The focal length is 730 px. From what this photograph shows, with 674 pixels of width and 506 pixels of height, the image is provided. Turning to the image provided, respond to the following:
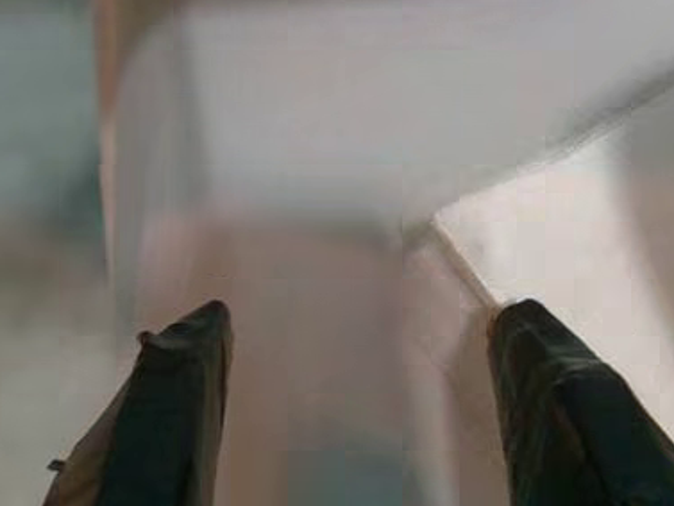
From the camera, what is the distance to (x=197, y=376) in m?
0.083

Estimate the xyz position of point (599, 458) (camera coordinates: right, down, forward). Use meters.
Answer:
(0.026, 0.020, 0.073)

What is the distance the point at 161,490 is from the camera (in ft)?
0.223

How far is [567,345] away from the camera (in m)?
0.091

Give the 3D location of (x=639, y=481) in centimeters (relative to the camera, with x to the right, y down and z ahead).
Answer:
(2.8, 2.2, 7.1)

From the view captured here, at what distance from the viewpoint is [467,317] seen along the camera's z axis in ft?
0.414

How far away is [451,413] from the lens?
0.386ft

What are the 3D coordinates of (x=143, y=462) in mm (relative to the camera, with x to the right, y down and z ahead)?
(-19, 21, 71)

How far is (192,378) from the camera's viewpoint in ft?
0.268

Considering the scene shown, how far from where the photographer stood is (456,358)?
12.2cm

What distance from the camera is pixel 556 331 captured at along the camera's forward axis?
0.310 feet

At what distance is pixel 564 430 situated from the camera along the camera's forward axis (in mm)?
79
